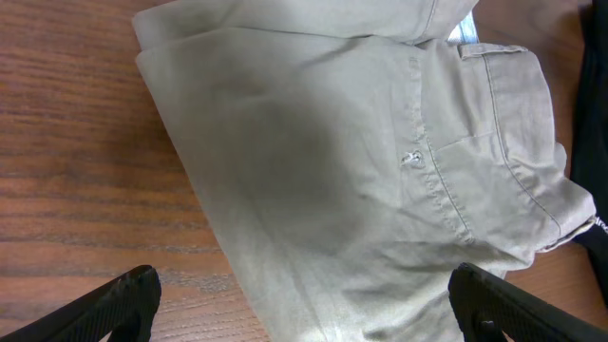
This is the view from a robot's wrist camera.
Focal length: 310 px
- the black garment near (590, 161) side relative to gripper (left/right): right
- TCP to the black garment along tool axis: 25 cm
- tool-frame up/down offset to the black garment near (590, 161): 7 cm down
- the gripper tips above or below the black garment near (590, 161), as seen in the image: below
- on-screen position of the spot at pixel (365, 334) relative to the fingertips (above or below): below
